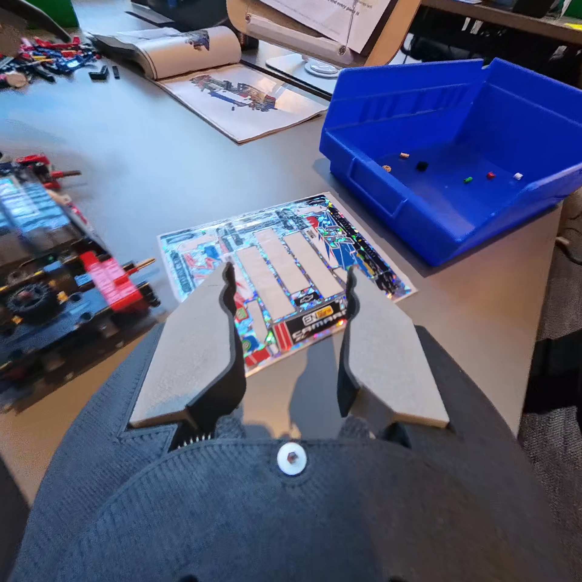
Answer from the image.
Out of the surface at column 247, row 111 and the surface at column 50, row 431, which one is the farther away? The surface at column 247, row 111
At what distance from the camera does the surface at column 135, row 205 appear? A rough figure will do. Approx. 0.26 m
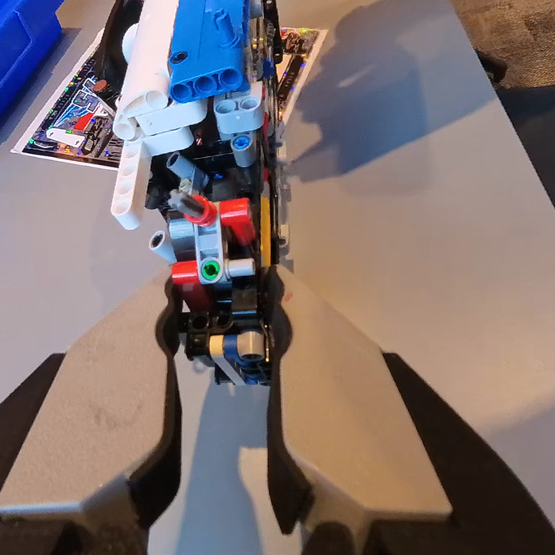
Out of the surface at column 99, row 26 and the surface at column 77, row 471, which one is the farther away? The surface at column 99, row 26
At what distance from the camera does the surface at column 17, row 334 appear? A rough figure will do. Approx. 0.23 m
